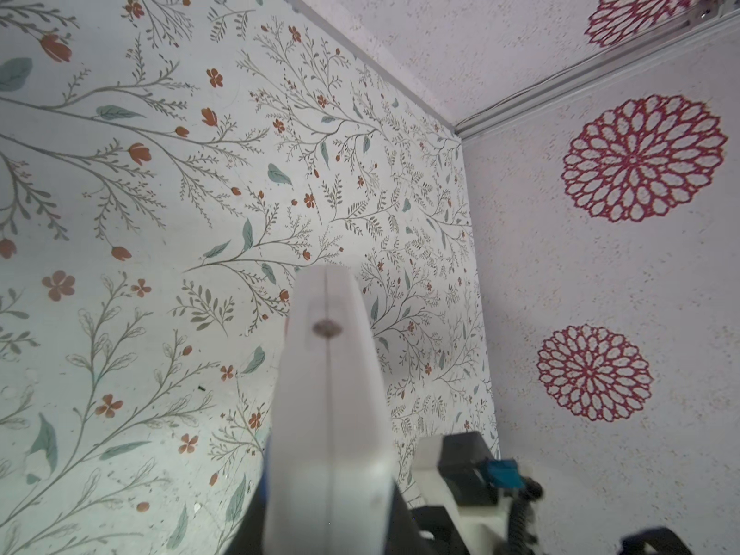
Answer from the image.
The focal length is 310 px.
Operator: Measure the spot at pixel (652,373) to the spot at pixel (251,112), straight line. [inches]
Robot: ~29.7 in
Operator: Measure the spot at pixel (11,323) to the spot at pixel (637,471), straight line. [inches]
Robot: ~34.5 in
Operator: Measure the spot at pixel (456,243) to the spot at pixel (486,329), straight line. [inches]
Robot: ~9.4 in
